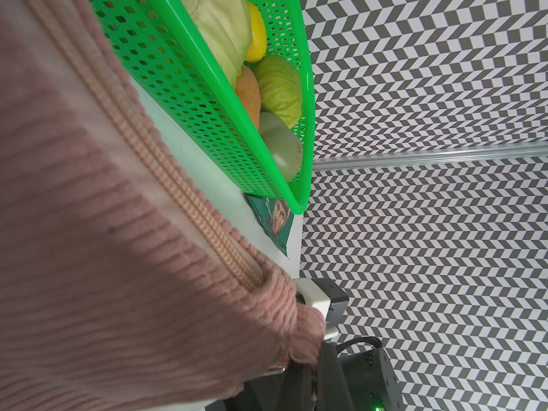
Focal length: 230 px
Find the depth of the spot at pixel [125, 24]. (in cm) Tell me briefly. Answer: From where the picture was taken, the spot at pixel [125, 24] is about 15.9 centimeters away.
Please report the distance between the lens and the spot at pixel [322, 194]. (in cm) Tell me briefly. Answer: The estimated depth of the spot at pixel [322, 194] from the camera is 84.4 centimeters.
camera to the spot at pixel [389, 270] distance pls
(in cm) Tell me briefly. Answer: The camera sees the spot at pixel [389, 270] at a depth of 73.3 centimeters.
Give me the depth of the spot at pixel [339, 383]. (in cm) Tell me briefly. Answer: The spot at pixel [339, 383] sits 6.2 centimeters from the camera.
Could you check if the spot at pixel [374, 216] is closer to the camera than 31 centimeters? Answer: Nope.
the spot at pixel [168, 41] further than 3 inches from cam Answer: Yep.
